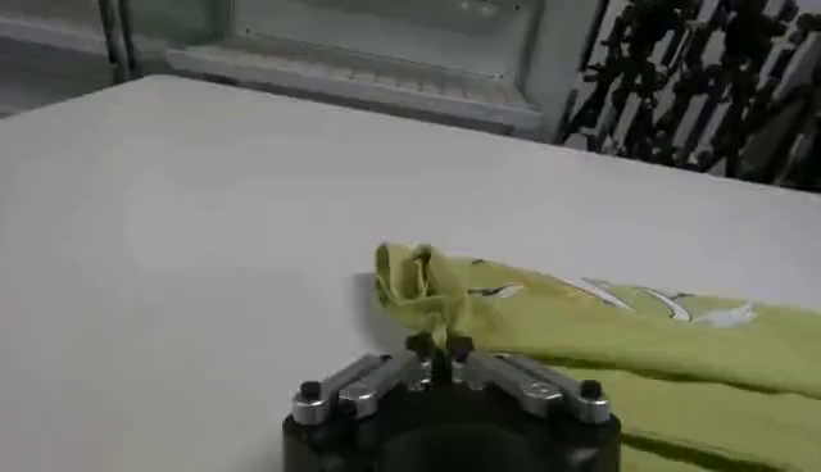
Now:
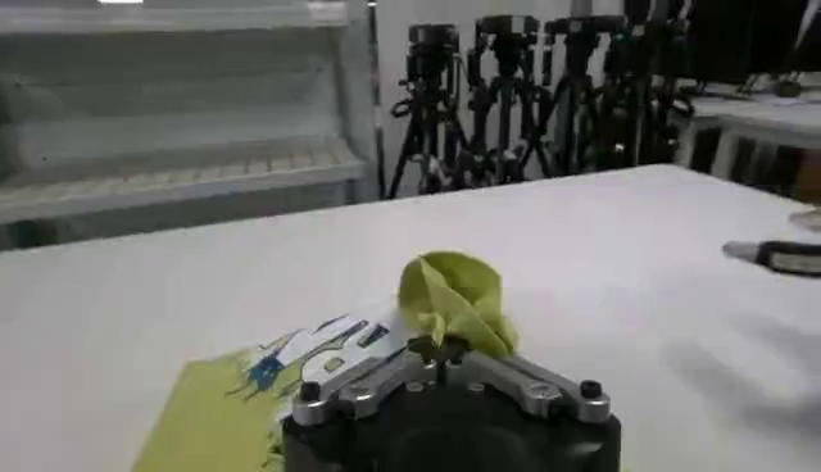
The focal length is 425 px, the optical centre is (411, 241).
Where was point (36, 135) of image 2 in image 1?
[246, 6]
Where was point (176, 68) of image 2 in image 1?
out of view
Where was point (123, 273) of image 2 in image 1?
[326, 134]
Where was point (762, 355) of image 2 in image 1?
out of view
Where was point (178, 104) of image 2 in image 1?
[373, 8]
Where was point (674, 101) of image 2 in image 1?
out of view
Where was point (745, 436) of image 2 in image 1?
out of view
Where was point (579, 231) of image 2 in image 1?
out of view
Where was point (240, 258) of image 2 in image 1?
[437, 156]
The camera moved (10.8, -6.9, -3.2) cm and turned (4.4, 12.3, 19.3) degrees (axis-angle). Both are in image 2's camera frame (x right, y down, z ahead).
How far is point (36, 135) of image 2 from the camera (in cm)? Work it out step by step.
In image 1: (246, 6)
Lens distortion: small
Without the rotation = (246, 6) rotated by (-4.4, -12.3, -19.3) degrees = (66, 107)
Parallax in x = 66 − 36 = 30 px
Pixels from centre = 66 − 411 = -345 px
Depth = (focal length × move right − pixels from centre × move ahead) / parallax = (425 × 10.8 − (-345) × (-3.2)) / 30 = (4590 − 1104) / 30 = 3486 / 30 = 116.2 cm
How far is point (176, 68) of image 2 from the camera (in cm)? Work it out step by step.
In image 1: out of view, so can't triangulate
Estimated depth ≈ 119.9 cm
